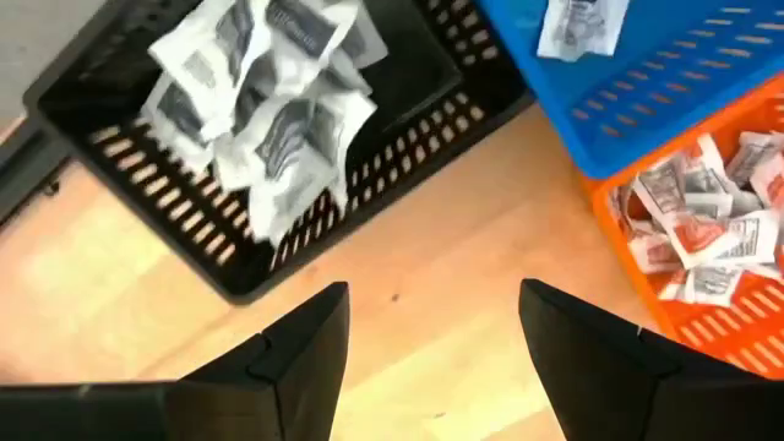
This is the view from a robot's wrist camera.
**Question:** Please say if the orange basket near column 704, row 233 is on the left or right of the tool.
**Answer:** Relative to the end effector, the orange basket near column 704, row 233 falls on the right.

**Question:** Does the end effector have to travel left to line up with the blue basket near column 591, row 96?
**Answer:** No

**Question:** To get the tool pointing straight at the black basket near column 256, row 110, which way do I go and by how much?
**Answer:** Lining the jaws up with the black basket near column 256, row 110 requires a translation of 6 centimeters to the left and 4 centimeters up.

**Question:** In the direction the gripper is pointing, how far off is the black basket near column 256, row 110?
**Answer:** Depth-wise, along the approach, the black basket near column 256, row 110 lies in front of the fingers by 6 centimeters.

**Question:** tcp to the orange basket near column 704, row 233 along the approach axis, how far
**Answer:** The approach depth from the fingertips to the orange basket near column 704, row 233 is about 8 centimeters.

